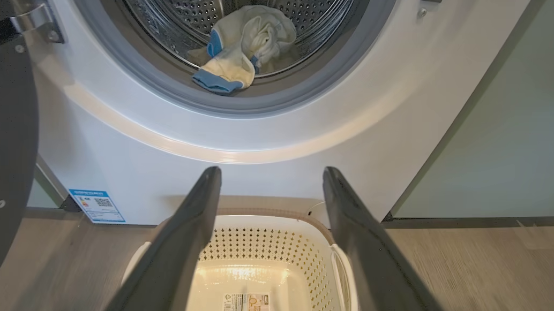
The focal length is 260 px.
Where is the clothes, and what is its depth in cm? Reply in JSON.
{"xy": [245, 52], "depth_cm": 42.0}
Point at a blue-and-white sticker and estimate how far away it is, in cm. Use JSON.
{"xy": [95, 206], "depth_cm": 49.2}
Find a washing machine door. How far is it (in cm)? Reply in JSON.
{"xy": [7, 128], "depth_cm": 23.8}
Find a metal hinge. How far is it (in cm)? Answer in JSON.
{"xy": [33, 25], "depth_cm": 25.0}
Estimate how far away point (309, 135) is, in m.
0.386
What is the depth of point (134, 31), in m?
0.318
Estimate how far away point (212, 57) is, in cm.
42.3
